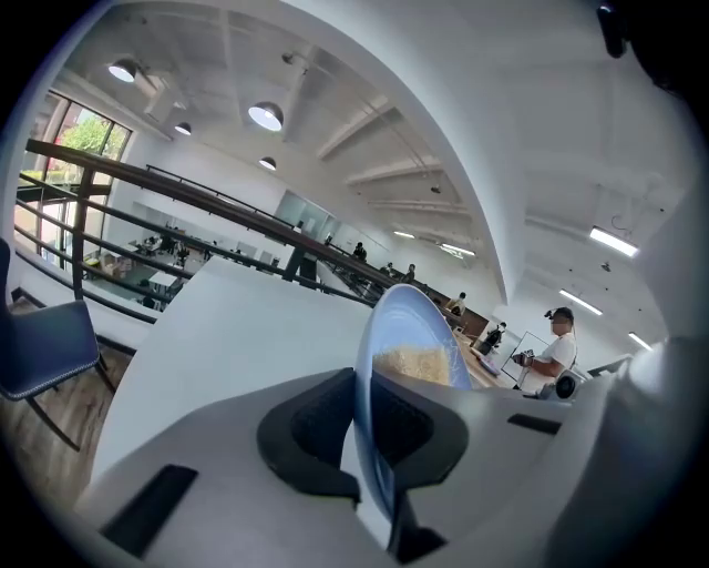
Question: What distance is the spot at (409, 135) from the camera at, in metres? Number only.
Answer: 2.647

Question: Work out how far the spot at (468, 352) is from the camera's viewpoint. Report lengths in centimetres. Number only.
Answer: 156.5

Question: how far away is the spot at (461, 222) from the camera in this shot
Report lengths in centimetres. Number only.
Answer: 430.3

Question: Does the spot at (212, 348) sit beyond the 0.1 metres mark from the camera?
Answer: Yes

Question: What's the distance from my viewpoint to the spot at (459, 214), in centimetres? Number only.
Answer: 405.3

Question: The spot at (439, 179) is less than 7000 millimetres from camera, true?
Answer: Yes

